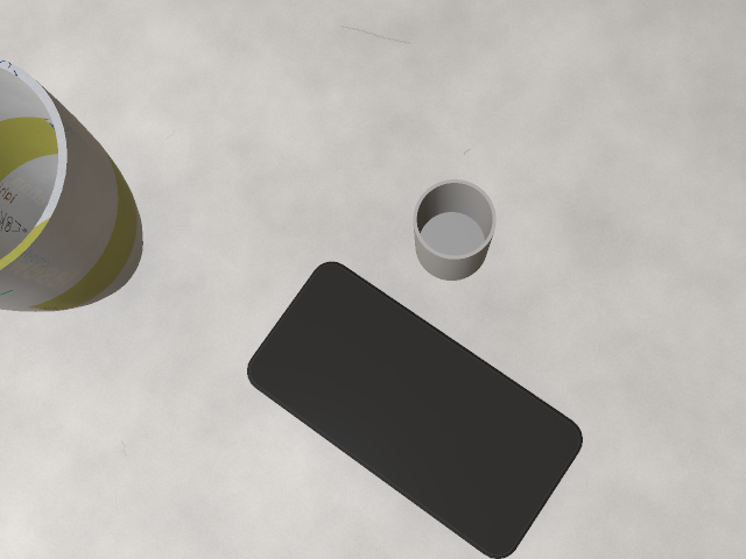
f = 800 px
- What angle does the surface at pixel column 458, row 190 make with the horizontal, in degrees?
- Around 90°
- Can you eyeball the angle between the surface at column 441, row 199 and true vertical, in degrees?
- Around 0°
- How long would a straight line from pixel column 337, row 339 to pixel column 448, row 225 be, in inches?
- Around 3 inches
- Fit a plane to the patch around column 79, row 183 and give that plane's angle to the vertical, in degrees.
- Around 0°
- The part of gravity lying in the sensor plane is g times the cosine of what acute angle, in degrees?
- Around 78°
